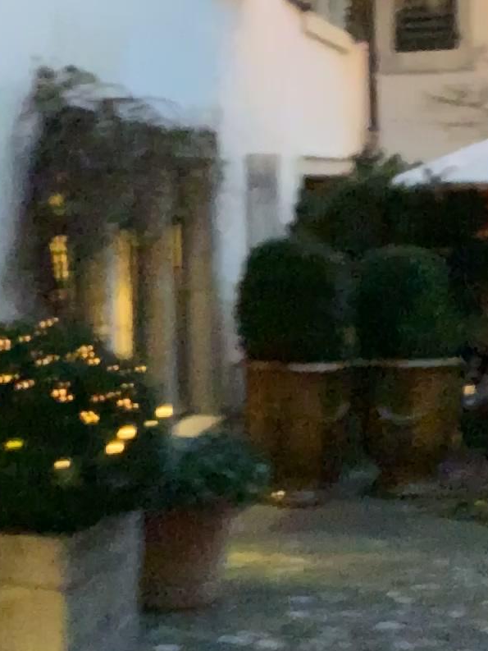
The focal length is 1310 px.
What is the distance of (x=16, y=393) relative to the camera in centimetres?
361

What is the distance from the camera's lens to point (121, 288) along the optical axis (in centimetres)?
487

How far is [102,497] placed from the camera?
366 centimetres

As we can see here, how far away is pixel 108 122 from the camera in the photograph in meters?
4.77

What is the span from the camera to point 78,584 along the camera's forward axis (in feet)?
12.3
